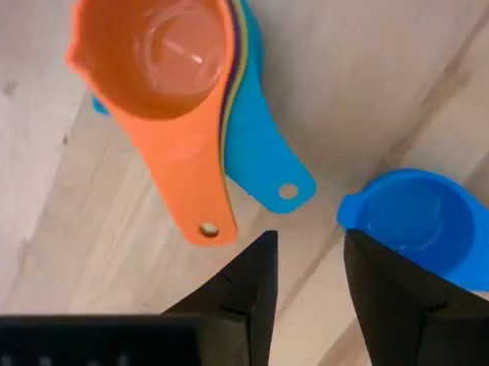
How far across, left or right, is the blue cup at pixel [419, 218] from the jaws?
A) 6.6 centimeters to the left
B) 6.6 centimeters to the right
Answer: B) 6.6 centimeters to the right
Is the blue cup still farther away than 5 centimeters along the line the tool tip is pointing?
A) No
B) Yes
Answer: B) Yes
